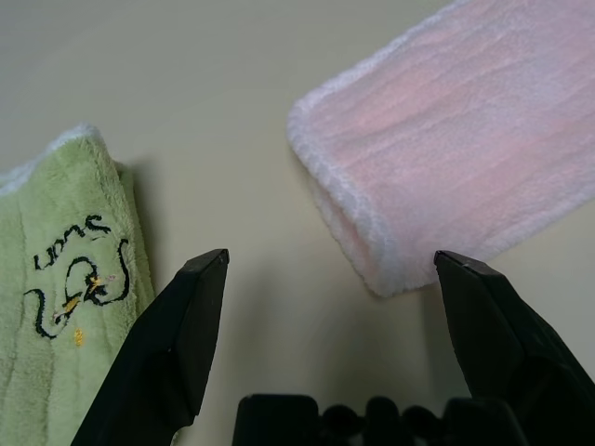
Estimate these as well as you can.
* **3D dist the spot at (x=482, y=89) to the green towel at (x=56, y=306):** 21.0 cm
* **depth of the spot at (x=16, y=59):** 35.8 cm
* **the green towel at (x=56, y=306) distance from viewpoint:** 15.3 cm
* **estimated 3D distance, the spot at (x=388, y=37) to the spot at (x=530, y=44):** 7.7 cm
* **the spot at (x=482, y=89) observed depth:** 16.7 cm
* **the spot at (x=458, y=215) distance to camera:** 13.8 cm
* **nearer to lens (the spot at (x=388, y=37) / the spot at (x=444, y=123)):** the spot at (x=444, y=123)
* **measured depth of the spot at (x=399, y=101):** 17.5 cm
